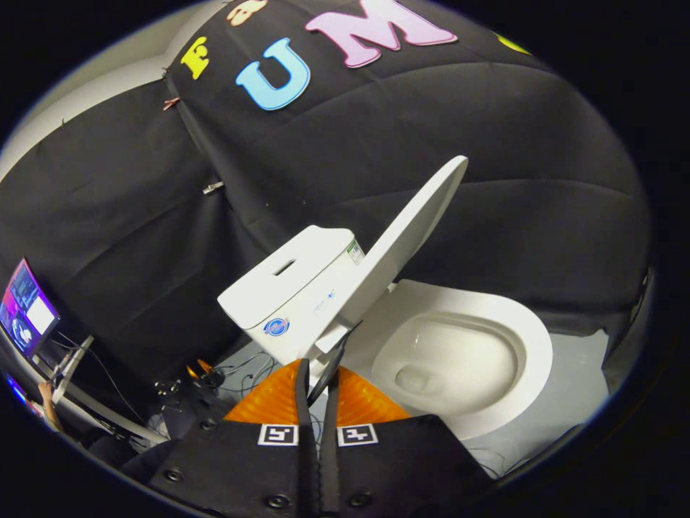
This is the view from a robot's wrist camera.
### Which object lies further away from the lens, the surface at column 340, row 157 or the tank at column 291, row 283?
The surface at column 340, row 157 is farther.

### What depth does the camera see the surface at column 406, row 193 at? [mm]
It's about 670 millimeters away.

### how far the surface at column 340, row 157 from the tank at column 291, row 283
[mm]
About 509 millimeters apart.

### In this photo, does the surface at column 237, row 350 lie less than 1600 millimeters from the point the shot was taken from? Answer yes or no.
yes

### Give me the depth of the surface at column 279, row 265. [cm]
Roughly 55.5 centimeters from the viewpoint.

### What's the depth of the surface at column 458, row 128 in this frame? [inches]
17.7 inches or so.

